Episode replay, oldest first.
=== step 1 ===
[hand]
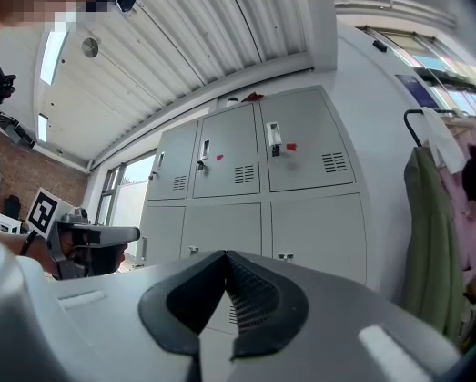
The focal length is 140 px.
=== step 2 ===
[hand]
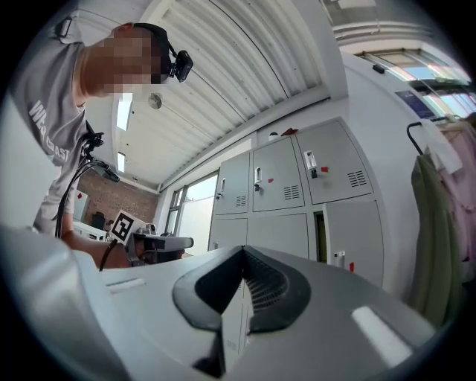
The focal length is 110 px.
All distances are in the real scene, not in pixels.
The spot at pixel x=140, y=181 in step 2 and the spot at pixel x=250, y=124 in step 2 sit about 18 feet from each other.
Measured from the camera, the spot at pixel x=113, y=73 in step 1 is 3 feet away.
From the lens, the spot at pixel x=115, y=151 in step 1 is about 8 feet away.
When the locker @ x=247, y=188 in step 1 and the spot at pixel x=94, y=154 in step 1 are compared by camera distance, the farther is the spot at pixel x=94, y=154 in step 1.
